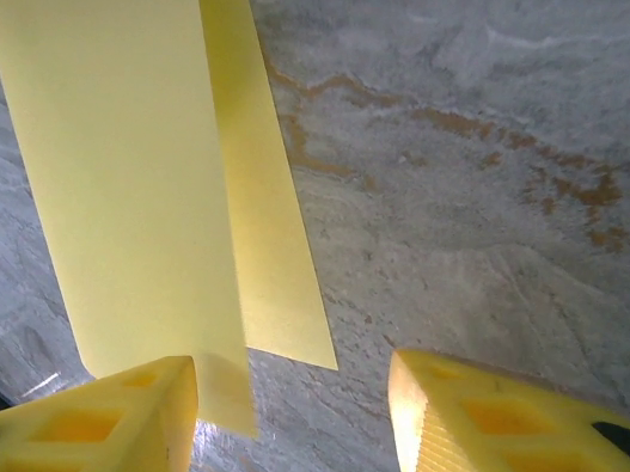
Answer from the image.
Give me the depth of the yellow paper at pixel (282,311). Use a full sentence. The yellow paper at pixel (282,311) is at a depth of 11.5 cm.
